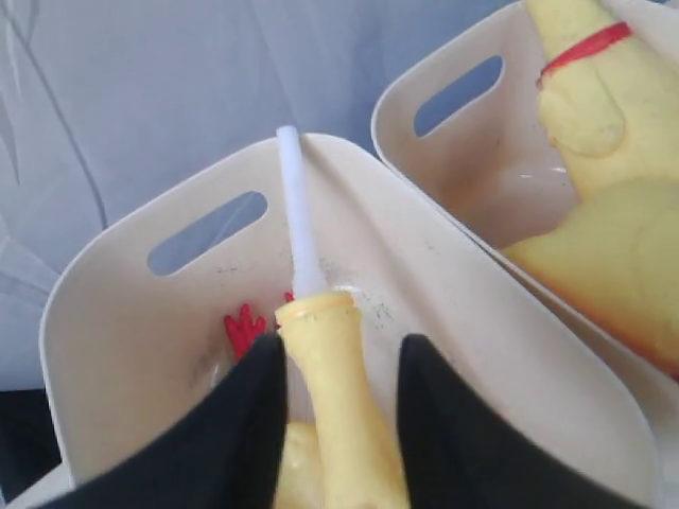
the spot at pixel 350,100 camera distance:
49.0 cm
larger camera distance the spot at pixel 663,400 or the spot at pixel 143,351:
the spot at pixel 143,351
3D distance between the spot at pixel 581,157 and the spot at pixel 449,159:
10.9 cm
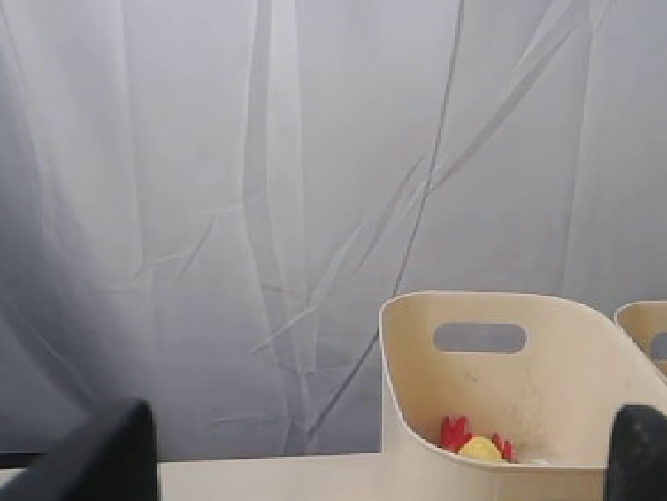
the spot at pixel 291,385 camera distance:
89.4 cm
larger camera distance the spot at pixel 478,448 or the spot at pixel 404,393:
the spot at pixel 404,393
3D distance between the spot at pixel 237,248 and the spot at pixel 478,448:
33.3 cm
